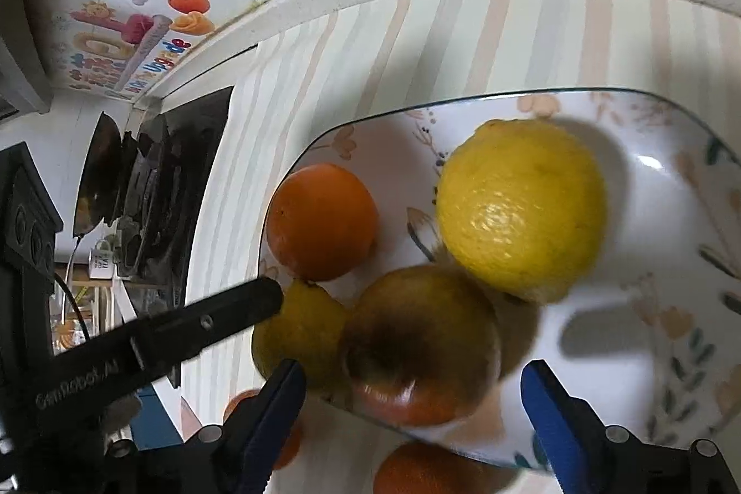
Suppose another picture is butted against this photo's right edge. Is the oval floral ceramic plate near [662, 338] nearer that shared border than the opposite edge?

yes

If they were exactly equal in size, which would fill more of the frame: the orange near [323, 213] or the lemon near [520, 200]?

the lemon

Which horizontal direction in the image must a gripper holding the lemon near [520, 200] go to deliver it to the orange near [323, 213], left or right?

left

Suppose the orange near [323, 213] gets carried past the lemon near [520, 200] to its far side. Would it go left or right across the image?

right

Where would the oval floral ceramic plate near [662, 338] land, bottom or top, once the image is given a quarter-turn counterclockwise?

top

